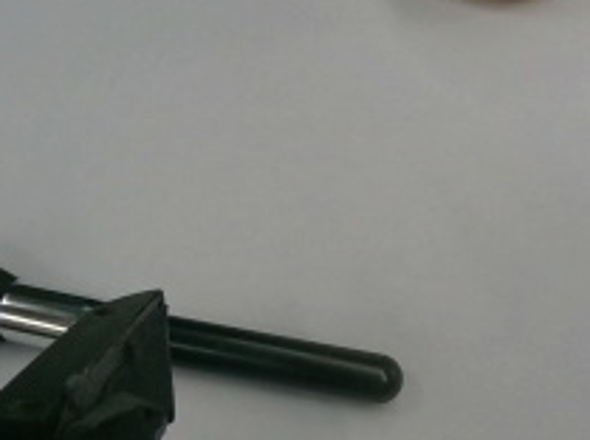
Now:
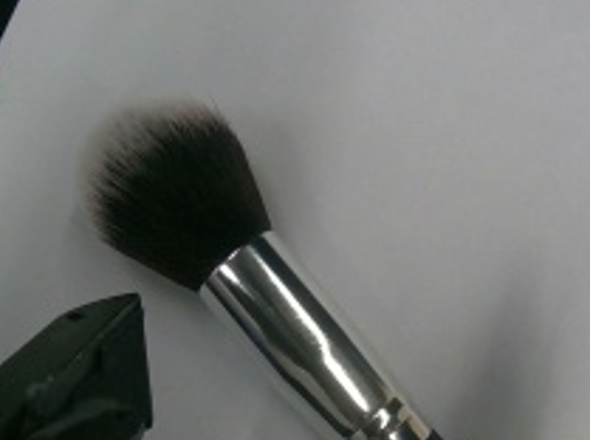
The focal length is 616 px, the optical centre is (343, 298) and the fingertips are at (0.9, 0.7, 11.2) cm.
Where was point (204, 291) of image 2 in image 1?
[6, 333]
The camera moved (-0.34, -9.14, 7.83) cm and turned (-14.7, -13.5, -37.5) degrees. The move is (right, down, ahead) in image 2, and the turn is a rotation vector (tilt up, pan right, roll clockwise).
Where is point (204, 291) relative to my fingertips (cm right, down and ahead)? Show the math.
Same point in image 1: (6, 333)
Lens distortion: small
Corrected for the turn = (6, 333) rotated by (14.7, 13.5, 37.5) degrees = (249, 25)
Disparity in y = 25 - 291 = -266 px
Pixels from centre = 25 - 298 = -273 px
Depth = (focal length · move down - pixels from centre · move ahead) / disparity = (616 · (-9.14) - (-273) · 7.83) / (-266) = (-5630.24 - (-2137.59)) / (-266) = -3492.65 / (-266) = 13.1 cm
Right of the camera = (x - centre x) · depth / focal length = (204 - 343) · 13.1 / 616 = -3.0 cm
Down from the camera = (y - centre y) · depth / focal length = (291 - 298) · 13.1 / 616 = -0.1 cm
Offset = (right, down, depth) - fingertips = (-3.0, -0.1, 13.1) - (0.9, 0.7, 11.2) = (-3.9, -0.8, 1.9) cm
Between the fingers? no
